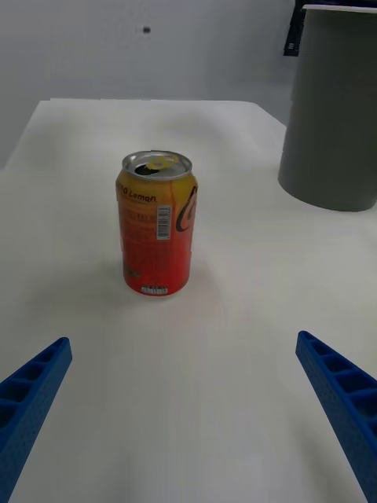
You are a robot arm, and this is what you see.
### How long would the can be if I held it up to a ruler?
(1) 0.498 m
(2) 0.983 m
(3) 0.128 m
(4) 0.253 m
(3)

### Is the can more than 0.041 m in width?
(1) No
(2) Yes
(2)

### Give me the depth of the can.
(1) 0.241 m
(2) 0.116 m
(1)

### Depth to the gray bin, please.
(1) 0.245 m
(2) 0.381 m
(2)

